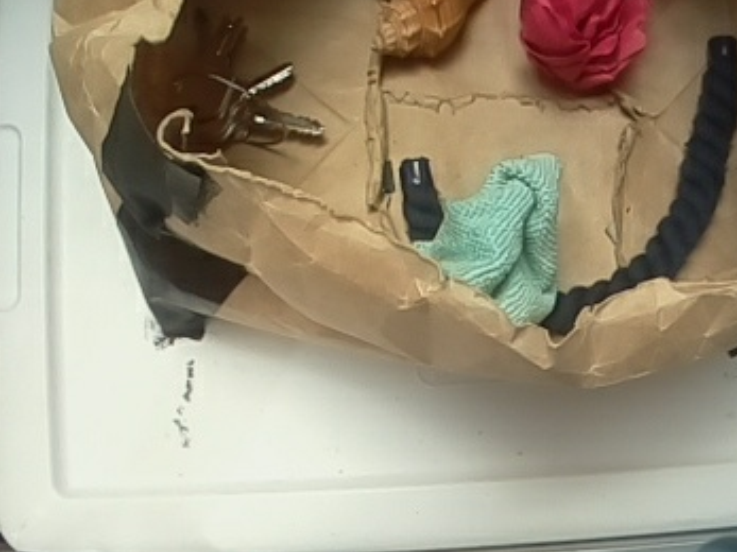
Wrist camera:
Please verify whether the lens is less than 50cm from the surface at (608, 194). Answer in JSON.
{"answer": true}
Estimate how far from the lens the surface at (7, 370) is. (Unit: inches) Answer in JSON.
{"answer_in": 11.8}
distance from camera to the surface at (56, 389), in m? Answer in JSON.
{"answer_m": 0.298}
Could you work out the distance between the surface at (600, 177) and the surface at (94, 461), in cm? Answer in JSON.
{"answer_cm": 24.6}
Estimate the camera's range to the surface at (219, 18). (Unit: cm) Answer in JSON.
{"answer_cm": 32.5}
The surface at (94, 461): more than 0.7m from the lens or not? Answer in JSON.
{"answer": false}
